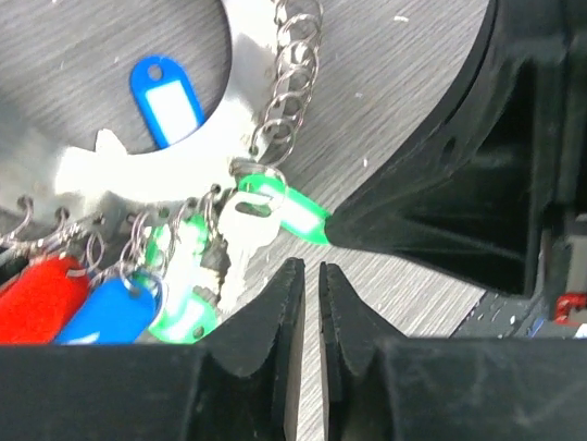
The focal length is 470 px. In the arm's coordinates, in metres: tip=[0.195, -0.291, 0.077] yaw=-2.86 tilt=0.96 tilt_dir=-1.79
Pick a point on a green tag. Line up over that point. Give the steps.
Green tag: at (302, 213)
Going straight down, the gripper lands at: (236, 247)
Gap right in the image ≈ 0.024 m
Gap up in the image ≈ 0.014 m
Image right, in the arm's axes = (cos(yaw), sin(yaw)) = (cos(-2.86), sin(-2.86)) = (-0.961, -0.278)
Image up, in the arm's axes = (-sin(yaw), cos(yaw)) = (0.278, -0.961)
Move = gap right × image right + gap up × image up = 0.024 × (-0.961, -0.278) + 0.014 × (0.278, -0.961) = (-0.019, -0.020) m
Goal = tip + move = (0.195, -0.291) + (-0.019, -0.020) = (0.176, -0.311) m
Length of the move = √((-0.019)² + (-0.020)²) = 0.028 m
Already lined up (within 0.02 m)? 0.028 ≥ 0.02, so no
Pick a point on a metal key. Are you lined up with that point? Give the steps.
Metal key: at (248, 230)
Going straight down, the gripper lands at: (236, 247)
Gap right in the image ≈ 0.003 m
Gap up in the image ≈ 0.008 m
Image right, in the arm's axes = (cos(yaw), sin(yaw)) = (cos(-2.86), sin(-2.86)) = (-0.961, -0.278)
Image up, in the arm's axes = (-sin(yaw), cos(yaw)) = (0.278, -0.961)
Move = gap right × image right + gap up × image up = 0.003 × (-0.961, -0.278) + 0.008 × (0.278, -0.961) = (-0.001, -0.009) m
Goal = tip + move = (0.195, -0.291) + (-0.001, -0.009) = (0.194, -0.300) m
Length of the move = √((-0.001)² + (-0.009)²) = 0.009 m
Lined up (within 0.02 m)? 0.009 < 0.02, so yes
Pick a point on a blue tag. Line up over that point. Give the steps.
Blue tag: at (162, 86)
Going straight down, the gripper lands at: (236, 247)
Gap right in the image ≈ -0.029 m
Gap up in the image ≈ 0.062 m
Image right, in the arm's axes = (cos(yaw), sin(yaw)) = (cos(-2.86), sin(-2.86)) = (-0.961, -0.278)
Image up, in the arm's axes = (-sin(yaw), cos(yaw)) = (0.278, -0.961)
Move = gap right × image right + gap up × image up = -0.029 × (-0.961, -0.278) + 0.062 × (0.278, -0.961) = (0.045, -0.052) m
Goal = tip + move = (0.195, -0.291) + (0.045, -0.052) = (0.240, -0.343) m
Length of the move = √(0.045² + (-0.052)²) = 0.069 m
Already lined up (within 0.02 m)? 0.069 ≥ 0.02, so no
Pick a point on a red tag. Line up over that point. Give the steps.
Red tag: at (30, 309)
Going straight down, the gripper lands at: (236, 247)
Gap right in the image ≈ -0.075 m
Gap up in the image ≈ -0.014 m
Image right, in the arm's axes = (cos(yaw), sin(yaw)) = (cos(-2.86), sin(-2.86)) = (-0.961, -0.278)
Image up, in the arm's axes = (-sin(yaw), cos(yaw)) = (0.278, -0.961)
Move = gap right × image right + gap up × image up = -0.075 × (-0.961, -0.278) + (-0.014) × (0.278, -0.961) = (0.068, 0.034) m
Goal = tip + move = (0.195, -0.291) + (0.068, 0.034) = (0.263, -0.257) m
Length of the move = √(0.068² + 0.034²) = 0.076 m
Already lined up (within 0.02 m)? 0.076 ≥ 0.02, so no
